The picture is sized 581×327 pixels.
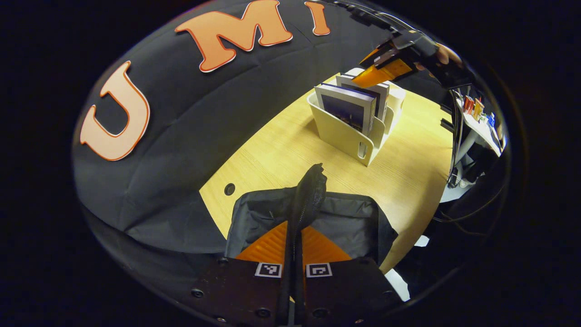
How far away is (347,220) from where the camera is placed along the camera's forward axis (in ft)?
1.161

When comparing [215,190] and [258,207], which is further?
[215,190]

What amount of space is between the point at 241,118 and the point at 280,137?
18.9 cm

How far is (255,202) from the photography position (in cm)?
39.7

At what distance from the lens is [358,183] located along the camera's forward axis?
1.370ft

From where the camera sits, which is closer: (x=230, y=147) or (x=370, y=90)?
(x=370, y=90)

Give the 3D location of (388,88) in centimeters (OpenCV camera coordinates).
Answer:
(26.2, -23.4, 25.9)

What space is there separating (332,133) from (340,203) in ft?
0.800

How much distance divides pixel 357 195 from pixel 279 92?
55.8 centimetres

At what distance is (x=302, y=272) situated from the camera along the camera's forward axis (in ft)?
0.211

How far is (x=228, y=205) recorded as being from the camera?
1.728 feet

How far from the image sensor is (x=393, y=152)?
0.420 meters

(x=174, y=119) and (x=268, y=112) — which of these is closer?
(x=174, y=119)

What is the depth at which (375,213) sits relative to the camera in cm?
32.6

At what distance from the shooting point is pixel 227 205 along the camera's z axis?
0.528 meters

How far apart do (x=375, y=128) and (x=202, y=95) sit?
54.9cm

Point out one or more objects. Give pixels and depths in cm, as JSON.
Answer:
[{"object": "cream bookshelf", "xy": [345, 134], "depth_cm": 38.3}, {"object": "wooden table", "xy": [281, 154], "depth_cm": 56.4}, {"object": "schoolbag", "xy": [345, 222], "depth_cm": 35.3}]

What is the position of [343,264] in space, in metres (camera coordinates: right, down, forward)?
(0.033, 0.065, 0.062)
